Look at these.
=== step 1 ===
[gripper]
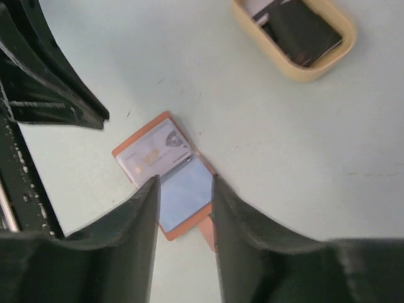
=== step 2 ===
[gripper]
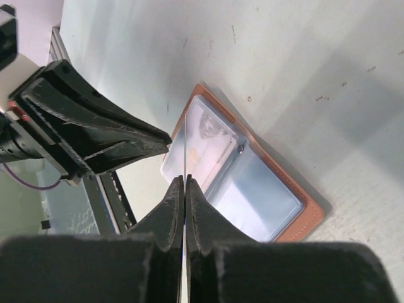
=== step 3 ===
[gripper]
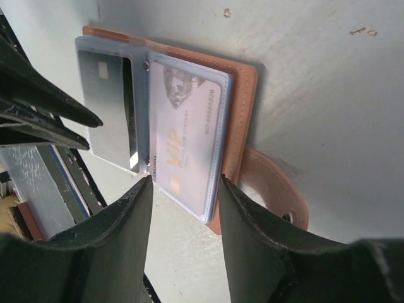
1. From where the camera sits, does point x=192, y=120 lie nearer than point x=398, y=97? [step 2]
no
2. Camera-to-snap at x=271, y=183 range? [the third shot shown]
The z-distance from the camera to the snap at x=271, y=183 is 13.9 centimetres.
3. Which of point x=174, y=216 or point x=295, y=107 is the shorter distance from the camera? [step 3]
When point x=174, y=216 and point x=295, y=107 are compared by distance to the camera, the closer is point x=295, y=107.
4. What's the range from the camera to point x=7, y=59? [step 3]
Point x=7, y=59 appears at a camera distance of 13.9 centimetres.
